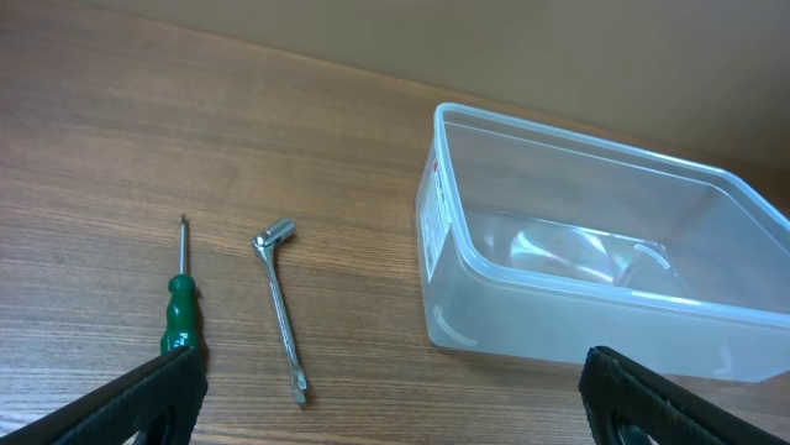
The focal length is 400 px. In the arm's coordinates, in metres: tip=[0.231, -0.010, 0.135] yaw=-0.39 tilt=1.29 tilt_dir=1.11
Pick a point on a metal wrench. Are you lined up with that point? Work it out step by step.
Metal wrench: pixel (278, 233)
Going straight down, the gripper lands: below the picture
Offset right in the picture ≈ -0.055 m
Offset up in the picture ≈ 0.169 m
Picture right, in the arm's axes = (cos(yaw), sin(yaw)) = (cos(-0.39), sin(-0.39)) = (0.925, -0.380)
Picture up, in the arm's axes = (-sin(yaw), cos(yaw)) = (0.380, 0.925)
Move = offset right × picture right + offset up × picture up = -0.055 × (0.925, -0.380) + 0.169 × (0.380, 0.925) = (0.013, 0.177) m
Target = tip + move = (0.231, -0.010) + (0.013, 0.177) = (0.244, 0.167) m
Length of the move = √(0.013² + 0.177²) = 0.177 m
Lined up (within 0.02 m)? 0.177 ≥ 0.02, so no
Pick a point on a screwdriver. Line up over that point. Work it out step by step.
Screwdriver: pixel (179, 335)
Going straight down, the gripper lands: below the picture
Offset right in the picture ≈ -0.089 m
Offset up in the picture ≈ 0.072 m
Picture right, in the arm's axes = (cos(yaw), sin(yaw)) = (cos(-0.39), sin(-0.39)) = (0.925, -0.380)
Picture up, in the arm's axes = (-sin(yaw), cos(yaw)) = (0.380, 0.925)
Move = offset right × picture right + offset up × picture up = -0.089 × (0.925, -0.380) + 0.072 × (0.380, 0.925) = (-0.055, 0.100) m
Target = tip + move = (0.231, -0.010) + (-0.055, 0.100) = (0.176, 0.090) m
Length of the move = √((-0.055)² + 0.100²) = 0.114 m
Lined up before the move (within 0.02 m)? 0.114 ≥ 0.02, so no
